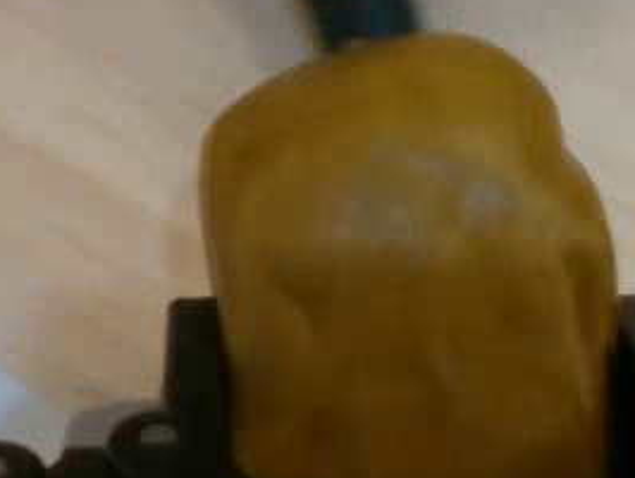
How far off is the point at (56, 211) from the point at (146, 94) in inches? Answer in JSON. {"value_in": 1.3}
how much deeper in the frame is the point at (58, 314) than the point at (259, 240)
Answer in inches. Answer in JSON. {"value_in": 5.9}
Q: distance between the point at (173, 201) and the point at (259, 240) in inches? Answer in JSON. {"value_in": 5.9}
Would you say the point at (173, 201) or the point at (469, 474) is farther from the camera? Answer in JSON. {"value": "point at (173, 201)"}
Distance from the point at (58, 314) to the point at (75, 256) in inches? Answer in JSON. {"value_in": 0.5}
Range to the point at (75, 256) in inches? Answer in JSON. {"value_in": 12.5}
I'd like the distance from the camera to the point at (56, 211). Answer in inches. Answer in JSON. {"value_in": 12.5}
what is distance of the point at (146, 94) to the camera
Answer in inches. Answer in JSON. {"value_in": 12.4}
